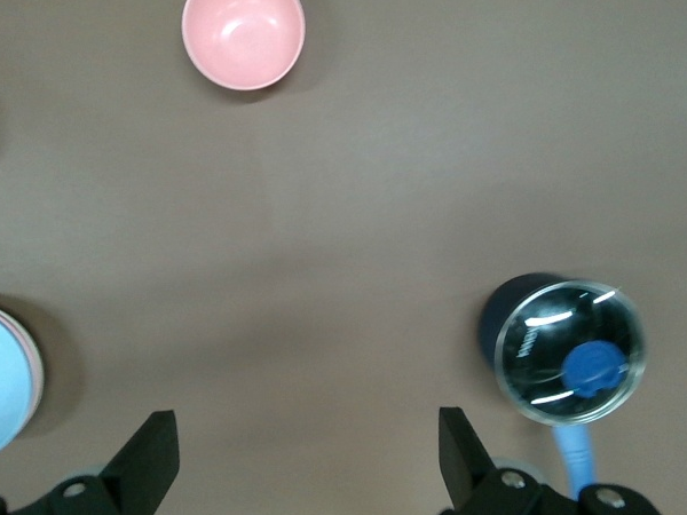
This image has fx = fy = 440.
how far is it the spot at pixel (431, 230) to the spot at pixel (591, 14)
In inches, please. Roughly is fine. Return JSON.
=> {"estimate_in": 13}
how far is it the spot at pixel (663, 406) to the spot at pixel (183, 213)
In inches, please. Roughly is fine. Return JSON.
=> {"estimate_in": 28}
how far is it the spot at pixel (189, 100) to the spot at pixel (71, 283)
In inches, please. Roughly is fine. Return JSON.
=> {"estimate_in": 11}
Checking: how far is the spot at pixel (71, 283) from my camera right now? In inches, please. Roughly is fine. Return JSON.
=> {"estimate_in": 23}
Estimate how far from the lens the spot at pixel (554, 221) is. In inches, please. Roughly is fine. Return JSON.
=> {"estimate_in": 23}
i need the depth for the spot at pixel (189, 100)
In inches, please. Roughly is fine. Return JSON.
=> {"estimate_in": 22}
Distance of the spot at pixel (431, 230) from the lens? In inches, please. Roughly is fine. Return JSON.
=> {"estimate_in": 23}
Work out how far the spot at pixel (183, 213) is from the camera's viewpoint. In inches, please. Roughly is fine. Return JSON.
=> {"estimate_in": 23}
